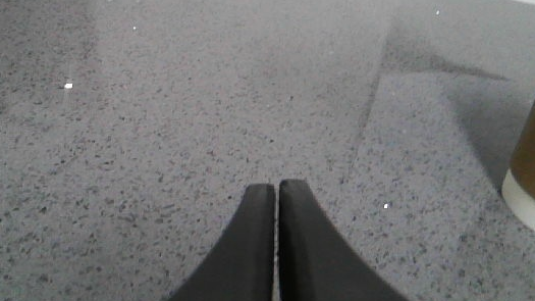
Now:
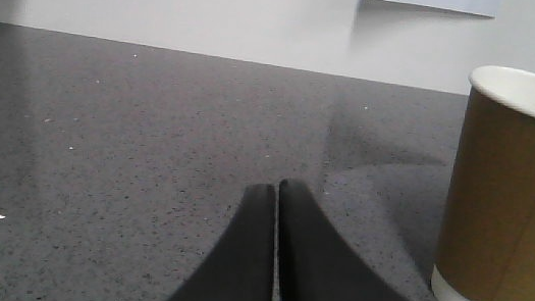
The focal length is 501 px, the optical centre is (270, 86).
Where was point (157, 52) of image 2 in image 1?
out of view
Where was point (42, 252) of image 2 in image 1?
[108, 122]
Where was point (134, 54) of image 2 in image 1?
out of view
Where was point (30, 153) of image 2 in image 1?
[94, 29]
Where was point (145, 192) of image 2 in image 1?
[207, 75]
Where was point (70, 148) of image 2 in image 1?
[134, 28]
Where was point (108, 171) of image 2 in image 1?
[171, 53]
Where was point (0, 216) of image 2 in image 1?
[67, 85]
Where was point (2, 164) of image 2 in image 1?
[68, 38]
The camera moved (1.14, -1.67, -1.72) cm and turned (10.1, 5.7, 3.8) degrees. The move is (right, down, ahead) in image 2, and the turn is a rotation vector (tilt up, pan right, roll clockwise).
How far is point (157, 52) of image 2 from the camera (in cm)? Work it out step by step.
Same point in image 1: out of view, so can't triangulate
Depth ≈ 65.0 cm
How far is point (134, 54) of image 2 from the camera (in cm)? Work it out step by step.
Same point in image 1: out of view, so can't triangulate
Depth ≈ 62.1 cm
